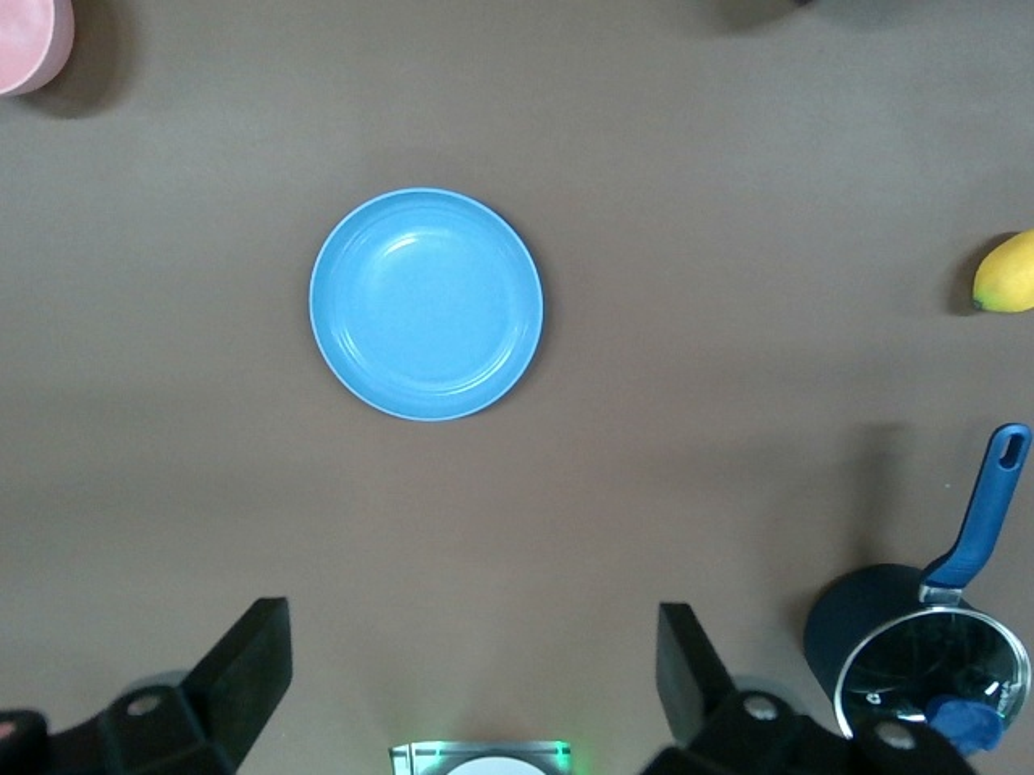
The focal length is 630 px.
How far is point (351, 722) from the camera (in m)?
0.673
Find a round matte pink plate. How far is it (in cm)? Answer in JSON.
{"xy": [37, 28], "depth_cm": 49.3}
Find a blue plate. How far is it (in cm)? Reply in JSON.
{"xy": [425, 291], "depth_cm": 54.6}
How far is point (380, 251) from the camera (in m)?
0.536
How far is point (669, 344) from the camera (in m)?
0.565
